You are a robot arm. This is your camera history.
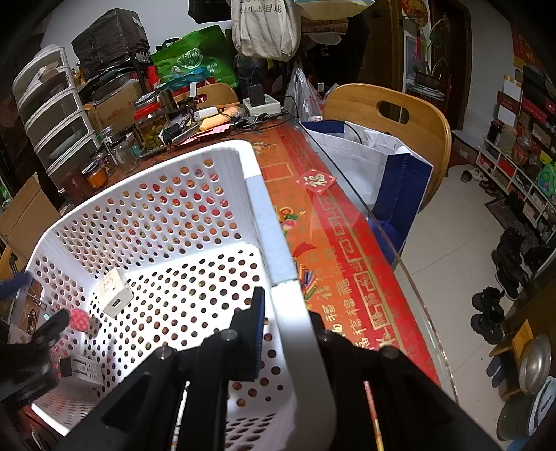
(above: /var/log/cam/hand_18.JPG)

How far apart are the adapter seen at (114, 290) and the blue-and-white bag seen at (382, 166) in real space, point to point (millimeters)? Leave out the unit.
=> 533
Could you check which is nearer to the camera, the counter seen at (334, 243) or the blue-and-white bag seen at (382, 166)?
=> counter
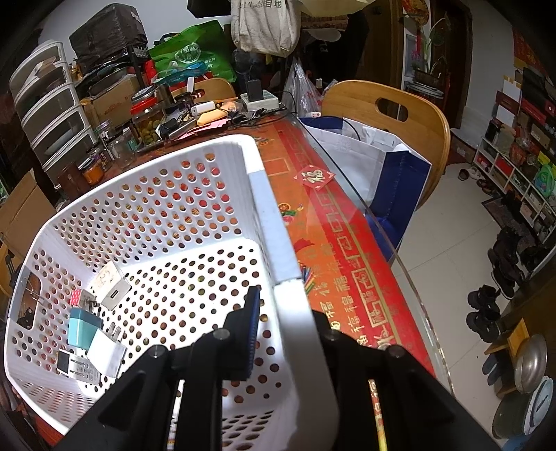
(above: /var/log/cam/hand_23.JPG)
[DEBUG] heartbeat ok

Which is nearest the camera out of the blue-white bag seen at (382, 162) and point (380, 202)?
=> blue-white bag seen at (382, 162)
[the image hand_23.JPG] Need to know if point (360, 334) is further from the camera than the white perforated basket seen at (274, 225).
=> yes
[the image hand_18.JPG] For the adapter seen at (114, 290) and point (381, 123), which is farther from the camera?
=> point (381, 123)
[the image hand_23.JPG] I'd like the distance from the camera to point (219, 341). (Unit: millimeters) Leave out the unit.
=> 79
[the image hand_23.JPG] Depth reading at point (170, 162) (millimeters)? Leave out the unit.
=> 183
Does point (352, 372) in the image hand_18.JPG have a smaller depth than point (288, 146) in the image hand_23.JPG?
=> yes
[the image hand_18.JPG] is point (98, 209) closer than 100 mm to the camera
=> no
